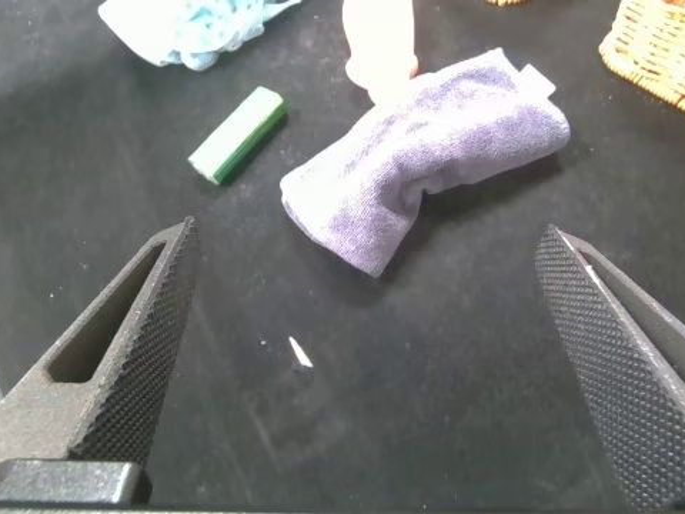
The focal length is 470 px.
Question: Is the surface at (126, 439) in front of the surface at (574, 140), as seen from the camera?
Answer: yes

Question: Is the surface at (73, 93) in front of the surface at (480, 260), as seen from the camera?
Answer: no

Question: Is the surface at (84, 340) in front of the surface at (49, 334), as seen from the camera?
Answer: yes

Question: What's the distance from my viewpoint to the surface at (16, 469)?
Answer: Maybe 62 millimetres.

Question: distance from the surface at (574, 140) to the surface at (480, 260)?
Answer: Around 102 millimetres.

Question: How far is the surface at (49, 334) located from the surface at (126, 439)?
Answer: 298 millimetres or so.

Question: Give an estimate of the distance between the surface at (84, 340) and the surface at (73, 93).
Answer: It comes to 447 millimetres.

